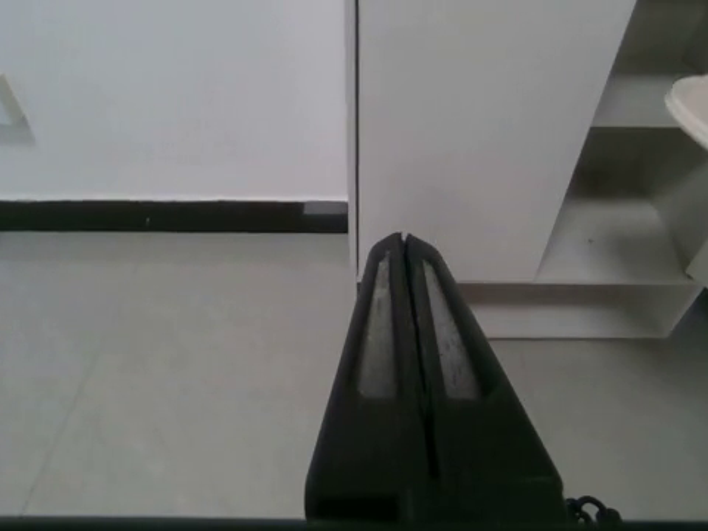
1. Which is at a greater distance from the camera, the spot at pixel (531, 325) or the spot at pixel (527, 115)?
That's the spot at pixel (531, 325).
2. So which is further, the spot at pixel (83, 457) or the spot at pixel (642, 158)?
The spot at pixel (642, 158).
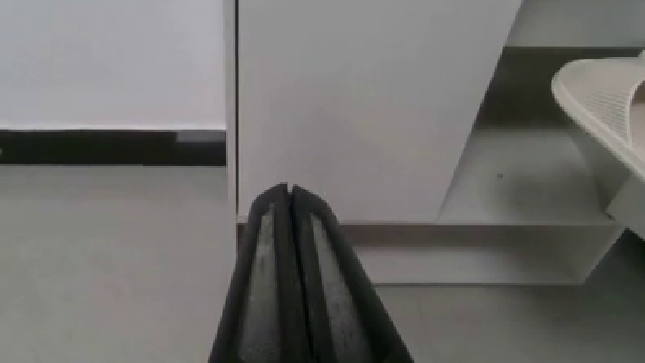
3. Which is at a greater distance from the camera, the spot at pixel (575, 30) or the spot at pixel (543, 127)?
That's the spot at pixel (543, 127).
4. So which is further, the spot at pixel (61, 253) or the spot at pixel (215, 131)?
The spot at pixel (215, 131).
